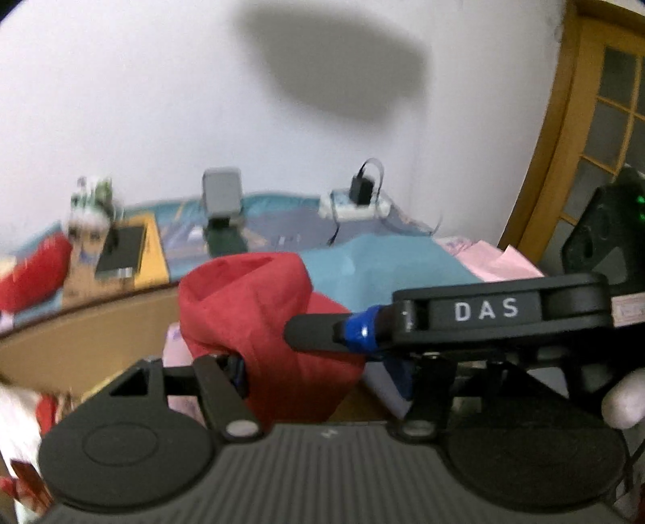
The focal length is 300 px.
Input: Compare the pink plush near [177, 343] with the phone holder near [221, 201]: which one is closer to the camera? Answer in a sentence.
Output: Pretty sure it's the pink plush.
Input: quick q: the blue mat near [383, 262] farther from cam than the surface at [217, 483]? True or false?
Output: true
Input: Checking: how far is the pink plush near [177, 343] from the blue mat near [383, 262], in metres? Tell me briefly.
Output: 0.385 meters
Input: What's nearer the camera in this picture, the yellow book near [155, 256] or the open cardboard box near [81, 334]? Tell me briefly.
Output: Looks like the open cardboard box.
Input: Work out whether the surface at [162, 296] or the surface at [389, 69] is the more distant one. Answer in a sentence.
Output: The surface at [389, 69], it's more distant.
